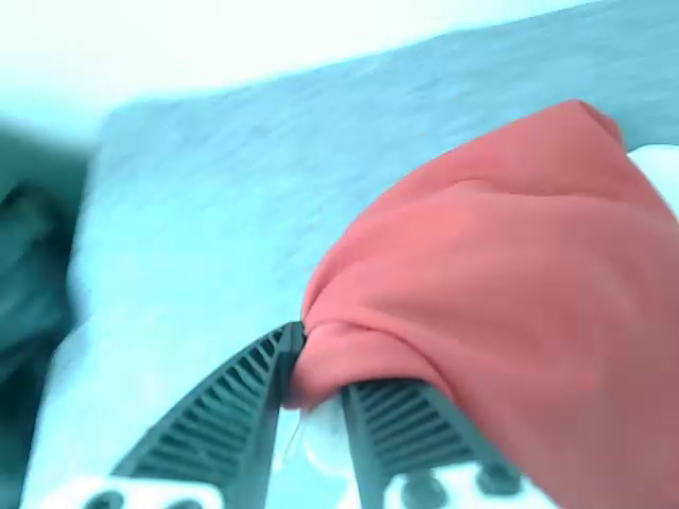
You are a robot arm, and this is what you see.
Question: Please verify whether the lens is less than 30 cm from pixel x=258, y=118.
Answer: nope

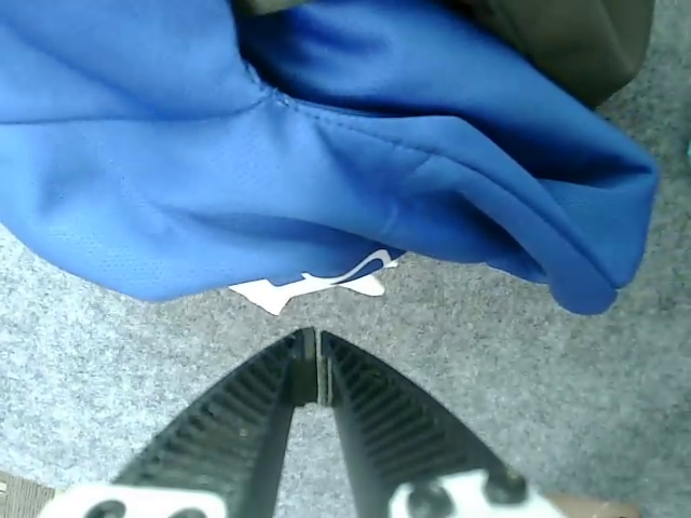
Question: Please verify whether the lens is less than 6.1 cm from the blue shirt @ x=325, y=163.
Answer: nope

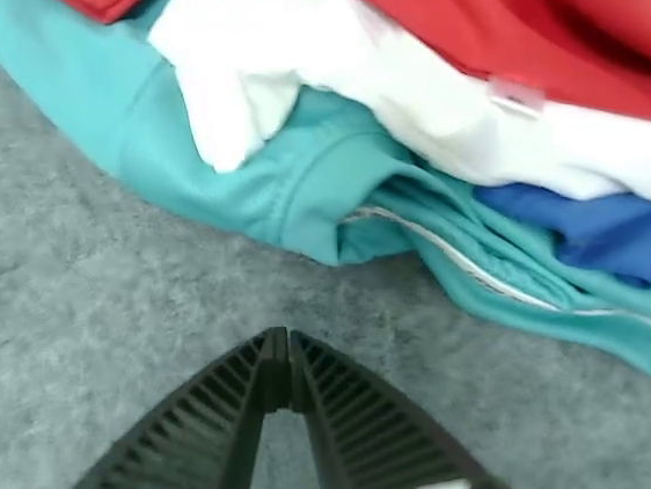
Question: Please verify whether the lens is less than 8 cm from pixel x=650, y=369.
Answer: nope

